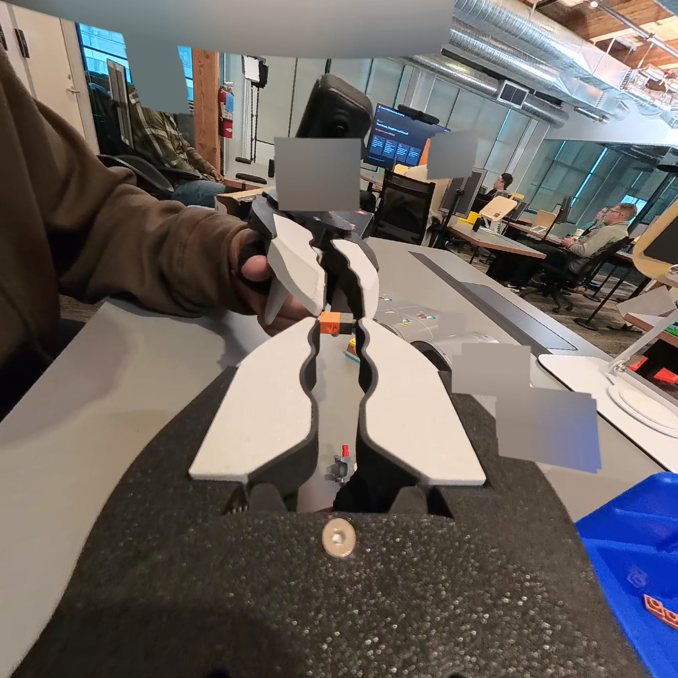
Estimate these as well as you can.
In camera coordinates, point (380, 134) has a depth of 463.0 cm.
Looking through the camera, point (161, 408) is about 21.4 cm away.
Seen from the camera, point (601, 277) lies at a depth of 496.7 cm.
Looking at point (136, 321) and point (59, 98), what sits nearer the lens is point (136, 321).
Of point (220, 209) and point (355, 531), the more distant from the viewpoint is point (220, 209).
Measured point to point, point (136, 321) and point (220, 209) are 28.2 cm apart.
